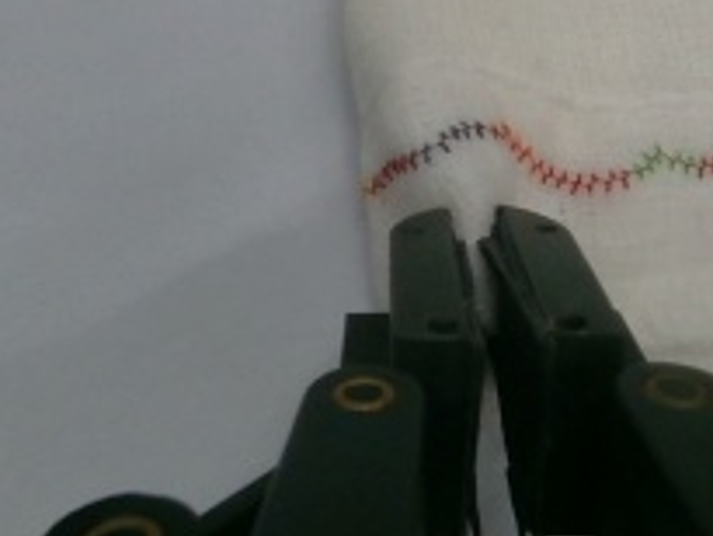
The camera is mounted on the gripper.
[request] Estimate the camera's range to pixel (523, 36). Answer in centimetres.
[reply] 11.0
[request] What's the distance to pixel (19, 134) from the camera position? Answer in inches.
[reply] 5.0
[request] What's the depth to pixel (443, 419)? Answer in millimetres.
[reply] 76
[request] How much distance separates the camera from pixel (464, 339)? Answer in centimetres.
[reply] 7.4
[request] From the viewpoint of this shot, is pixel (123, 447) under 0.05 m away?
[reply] No.
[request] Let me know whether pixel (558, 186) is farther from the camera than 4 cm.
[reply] Yes.
